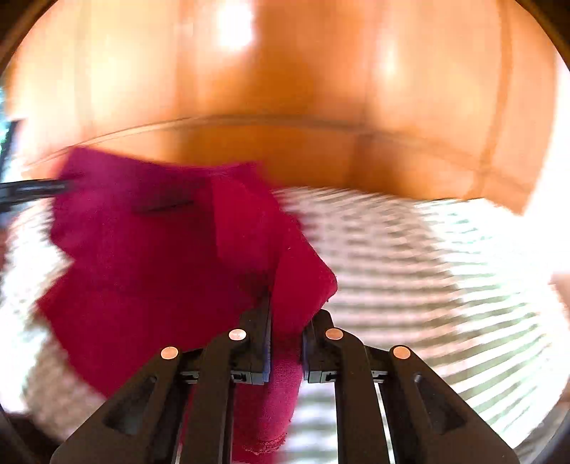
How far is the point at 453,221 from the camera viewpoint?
424mm

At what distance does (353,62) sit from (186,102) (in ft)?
1.161

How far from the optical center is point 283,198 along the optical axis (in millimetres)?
446

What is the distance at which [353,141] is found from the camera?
42.1 centimetres

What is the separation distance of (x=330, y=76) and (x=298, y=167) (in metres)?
0.214

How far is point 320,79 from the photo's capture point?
33.7 cm

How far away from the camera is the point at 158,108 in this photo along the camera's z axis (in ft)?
1.255

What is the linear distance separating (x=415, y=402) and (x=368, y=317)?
24.5 centimetres

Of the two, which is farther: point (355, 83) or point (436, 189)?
point (436, 189)

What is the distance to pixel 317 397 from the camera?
0.606 ft

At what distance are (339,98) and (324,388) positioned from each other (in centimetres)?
46.9

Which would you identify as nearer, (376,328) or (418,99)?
(376,328)

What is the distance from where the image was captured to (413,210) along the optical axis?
458mm

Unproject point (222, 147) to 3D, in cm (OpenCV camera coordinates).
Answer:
(-14.4, -20.5, 45.3)

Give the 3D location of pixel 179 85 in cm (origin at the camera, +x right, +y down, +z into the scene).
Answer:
(-23.2, -33.2, 34.9)

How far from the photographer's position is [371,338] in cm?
24.3

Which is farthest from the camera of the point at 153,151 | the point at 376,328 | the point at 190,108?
the point at 153,151

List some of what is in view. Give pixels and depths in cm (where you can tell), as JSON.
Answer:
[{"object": "cover", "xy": [410, 268], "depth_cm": 33.5}, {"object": "garment", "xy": [143, 250]}]
